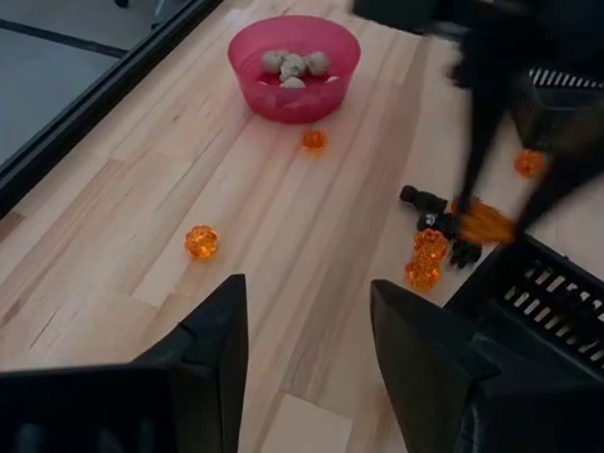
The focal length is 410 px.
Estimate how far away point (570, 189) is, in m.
0.171
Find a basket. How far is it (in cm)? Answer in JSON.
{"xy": [553, 313], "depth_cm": 24.0}
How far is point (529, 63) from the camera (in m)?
0.165
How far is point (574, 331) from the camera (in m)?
0.236
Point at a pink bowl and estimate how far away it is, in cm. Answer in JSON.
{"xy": [301, 35], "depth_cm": 39.8}
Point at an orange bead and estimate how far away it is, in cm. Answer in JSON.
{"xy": [200, 238], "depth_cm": 28.6}
